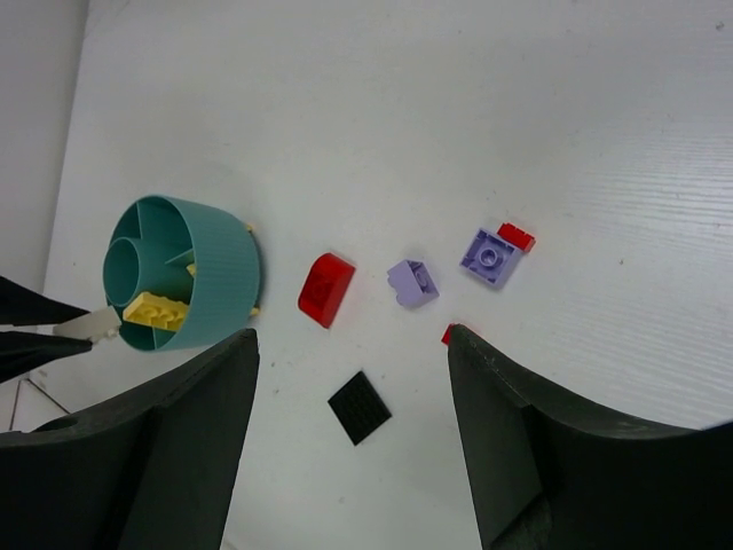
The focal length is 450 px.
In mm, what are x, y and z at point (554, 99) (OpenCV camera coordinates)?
(133, -129, 322)

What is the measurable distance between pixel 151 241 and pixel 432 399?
0.290m

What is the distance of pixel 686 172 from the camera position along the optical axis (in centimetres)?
27.8

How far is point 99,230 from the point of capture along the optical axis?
2.135 ft

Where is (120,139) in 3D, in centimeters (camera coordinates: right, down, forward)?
(-34.9, -19.6, 63.0)

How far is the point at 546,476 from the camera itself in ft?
0.222

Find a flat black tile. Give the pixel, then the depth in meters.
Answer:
(357, 406), 0.398 meters

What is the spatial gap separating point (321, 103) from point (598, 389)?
1.125ft

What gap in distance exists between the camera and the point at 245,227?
18.04 inches

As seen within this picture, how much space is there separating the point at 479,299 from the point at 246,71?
1.186ft

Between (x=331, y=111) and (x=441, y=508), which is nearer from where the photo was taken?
(x=441, y=508)

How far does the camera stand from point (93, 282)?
0.653 m

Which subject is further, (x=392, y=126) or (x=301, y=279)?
(x=301, y=279)

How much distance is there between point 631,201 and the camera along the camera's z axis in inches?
11.55

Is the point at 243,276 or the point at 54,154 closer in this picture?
the point at 243,276

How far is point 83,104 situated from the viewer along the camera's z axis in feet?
2.278

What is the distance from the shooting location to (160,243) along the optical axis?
42.0 cm

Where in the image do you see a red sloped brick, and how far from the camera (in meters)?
(326, 288), 0.400 meters

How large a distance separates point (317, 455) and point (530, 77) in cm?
36.7
